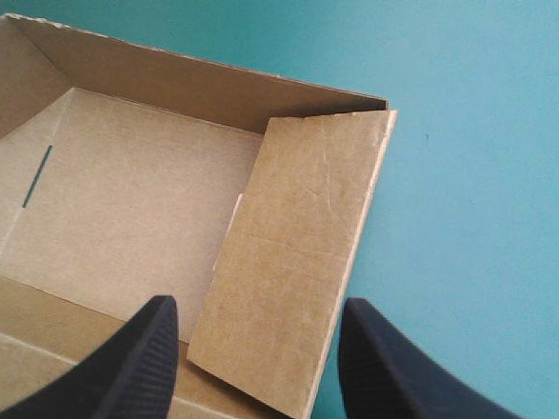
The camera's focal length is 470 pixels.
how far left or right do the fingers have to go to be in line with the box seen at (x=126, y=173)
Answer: 0.111 m to the left
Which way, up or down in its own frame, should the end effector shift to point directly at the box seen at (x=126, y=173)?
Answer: down
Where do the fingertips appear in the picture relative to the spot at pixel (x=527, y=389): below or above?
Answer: above
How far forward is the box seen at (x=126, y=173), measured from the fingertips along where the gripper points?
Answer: roughly 0.284 m
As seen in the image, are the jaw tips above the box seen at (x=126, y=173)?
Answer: no
